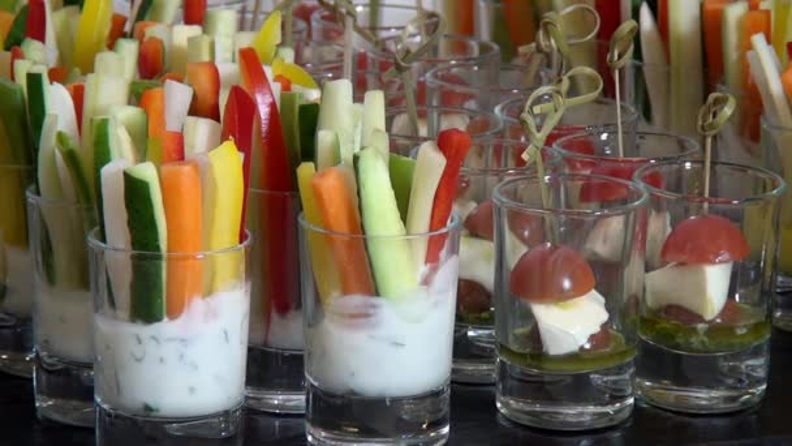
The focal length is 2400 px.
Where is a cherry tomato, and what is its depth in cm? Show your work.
Pixel: (705, 241)
Opposite edges: (663, 244), (747, 240)
Size in the image = √((747 - 663)² + (244 - 240)²) = 84 px
Physical size ≈ 2.6 cm
Depth = focal length · physical size / size in the image = 2400 · 2.6 / 84 = 74.3 cm
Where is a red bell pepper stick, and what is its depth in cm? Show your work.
Pixel: (240, 134)
Opposite edges: (237, 85), (241, 241)
Size in the image = √((241 - 237)² + (241 - 85)²) = 156 px
Physical size ≈ 4.7 cm
Depth = focal length · physical size / size in the image = 2400 · 4.7 / 156 = 72.3 cm
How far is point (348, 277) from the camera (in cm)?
69.6
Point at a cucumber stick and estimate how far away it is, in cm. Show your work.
Pixel: (146, 241)
Opposite edges: (142, 163), (150, 322)
Size in the image = √((150 - 142)² + (322 - 163)²) = 159 px
Physical size ≈ 4.5 cm
Depth = focal length · physical size / size in the image = 2400 · 4.5 / 159 = 67.9 cm
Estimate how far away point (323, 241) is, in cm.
69.9
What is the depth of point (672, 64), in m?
0.917
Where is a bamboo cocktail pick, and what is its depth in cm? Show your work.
Pixel: (618, 64)
Opposite edges: (619, 157), (624, 22)
Size in the image = √((624 - 619)² + (157 - 22)²) = 135 px
Physical size ≈ 4.5 cm
Depth = focal length · physical size / size in the image = 2400 · 4.5 / 135 = 80.0 cm
